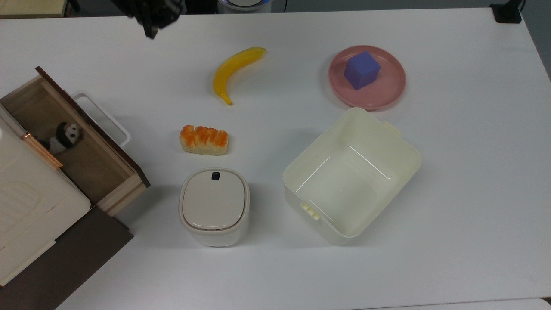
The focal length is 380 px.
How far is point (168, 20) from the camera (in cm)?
61.5
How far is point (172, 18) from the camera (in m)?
0.607
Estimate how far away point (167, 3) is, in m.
0.602
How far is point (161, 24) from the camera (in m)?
0.632
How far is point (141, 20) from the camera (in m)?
0.644
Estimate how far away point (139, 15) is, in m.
0.633
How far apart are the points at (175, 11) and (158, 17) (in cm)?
5.3
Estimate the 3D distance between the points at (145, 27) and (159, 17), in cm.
3.4
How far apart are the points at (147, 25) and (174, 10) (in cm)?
7.1
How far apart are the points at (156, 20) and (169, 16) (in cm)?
4.8
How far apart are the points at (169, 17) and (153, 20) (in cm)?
5.6
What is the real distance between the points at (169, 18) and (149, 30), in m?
0.074
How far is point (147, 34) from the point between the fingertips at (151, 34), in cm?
1.4
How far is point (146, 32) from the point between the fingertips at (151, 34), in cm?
1.9
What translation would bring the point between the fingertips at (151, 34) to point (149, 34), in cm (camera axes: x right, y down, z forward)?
0.2, 0.6, -1.8
